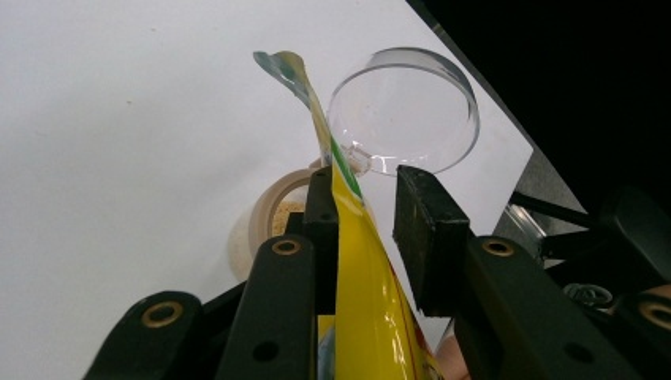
**Question:** I need to know if the spot at pixel column 86, row 247 is closer than 0.5 m to the camera. Answer in JSON.
**Answer:** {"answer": true}

**Question:** How much distance separates the camera from the spot at pixel column 504, row 184 in m? Answer in JSON.
**Answer:** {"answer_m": 0.424}

**Question:** between the spot at pixel column 423, row 307 and the spot at pixel column 212, row 159 which is further from camera
Answer in JSON.
**Answer:** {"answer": "spot at pixel column 212, row 159"}

**Question:** More than 0.42 m between the camera and the spot at pixel column 231, row 190? Answer in JSON.
**Answer:** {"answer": false}

**Question:** what depth is the spot at pixel column 114, row 319 at
(Unit: m) Answer in JSON.
**Answer:** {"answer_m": 0.225}

